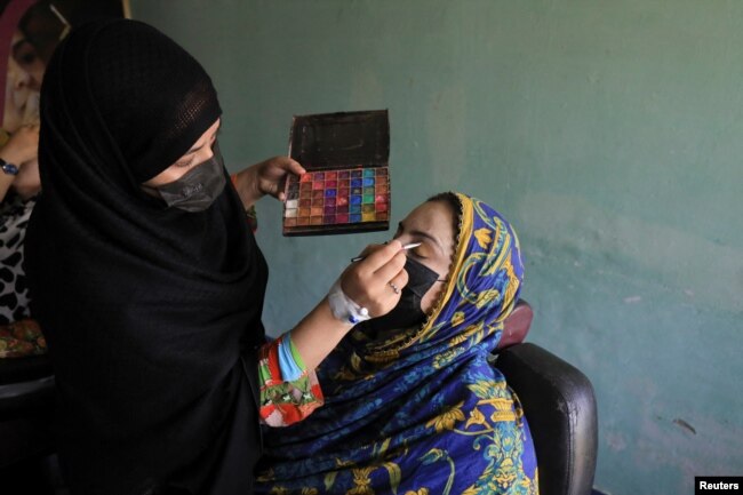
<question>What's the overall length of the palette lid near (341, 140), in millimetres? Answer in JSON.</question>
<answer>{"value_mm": 162}</answer>
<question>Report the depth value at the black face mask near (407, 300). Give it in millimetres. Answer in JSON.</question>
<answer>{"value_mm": 1202}</answer>
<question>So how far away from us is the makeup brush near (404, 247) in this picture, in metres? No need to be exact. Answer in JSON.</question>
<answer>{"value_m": 1.18}</answer>
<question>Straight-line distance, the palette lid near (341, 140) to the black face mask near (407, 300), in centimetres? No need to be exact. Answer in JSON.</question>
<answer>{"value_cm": 28}</answer>
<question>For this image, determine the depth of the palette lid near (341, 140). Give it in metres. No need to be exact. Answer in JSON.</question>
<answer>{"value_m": 1.27}</answer>
